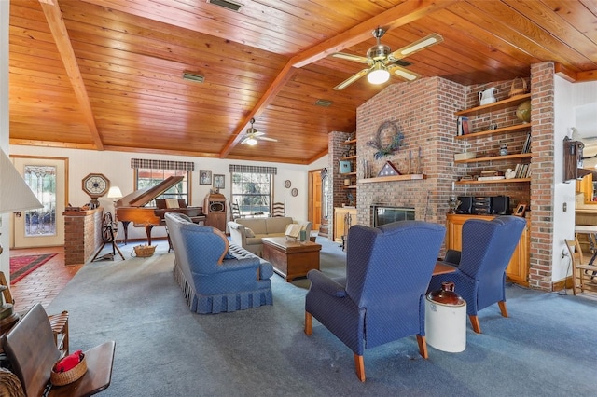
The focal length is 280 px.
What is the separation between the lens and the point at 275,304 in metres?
3.20

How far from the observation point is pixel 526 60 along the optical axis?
3.68 m

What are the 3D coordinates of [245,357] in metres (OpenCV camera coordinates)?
(-0.40, 1.21, 2.15)

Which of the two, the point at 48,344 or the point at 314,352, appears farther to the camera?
the point at 314,352

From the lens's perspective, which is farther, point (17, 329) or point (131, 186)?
point (131, 186)

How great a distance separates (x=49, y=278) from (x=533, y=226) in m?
6.76

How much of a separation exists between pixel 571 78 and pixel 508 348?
12.6 feet

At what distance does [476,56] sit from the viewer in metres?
3.76

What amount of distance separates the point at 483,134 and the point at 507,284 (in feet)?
7.49

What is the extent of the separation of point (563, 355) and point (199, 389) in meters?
2.73

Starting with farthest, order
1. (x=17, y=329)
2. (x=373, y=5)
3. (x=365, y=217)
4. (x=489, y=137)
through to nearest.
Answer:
(x=365, y=217)
(x=489, y=137)
(x=373, y=5)
(x=17, y=329)

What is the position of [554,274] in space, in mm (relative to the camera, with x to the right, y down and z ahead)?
(3325, 987, 3666)

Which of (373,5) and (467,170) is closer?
(373,5)

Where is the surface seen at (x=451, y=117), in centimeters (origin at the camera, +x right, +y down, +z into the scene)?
(252, -134, 467)

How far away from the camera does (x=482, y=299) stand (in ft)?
8.53

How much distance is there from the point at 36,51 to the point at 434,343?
601 centimetres

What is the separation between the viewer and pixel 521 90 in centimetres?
397

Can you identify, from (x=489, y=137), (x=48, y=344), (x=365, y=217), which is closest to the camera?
(x=48, y=344)

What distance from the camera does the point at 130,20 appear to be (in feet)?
11.6

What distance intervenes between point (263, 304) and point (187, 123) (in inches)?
192

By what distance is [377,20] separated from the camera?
3064mm

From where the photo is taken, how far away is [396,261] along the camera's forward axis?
1.85 metres

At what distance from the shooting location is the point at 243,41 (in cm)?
380
